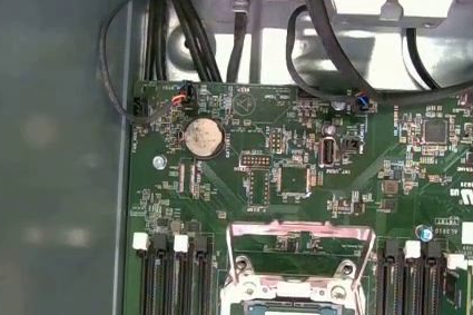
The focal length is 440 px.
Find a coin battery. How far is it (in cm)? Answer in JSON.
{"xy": [204, 134], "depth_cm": 23.1}
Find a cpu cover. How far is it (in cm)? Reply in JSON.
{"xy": [299, 225], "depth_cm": 23.3}
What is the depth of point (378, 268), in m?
0.23
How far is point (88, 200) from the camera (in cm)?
19.5
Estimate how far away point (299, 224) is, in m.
0.23
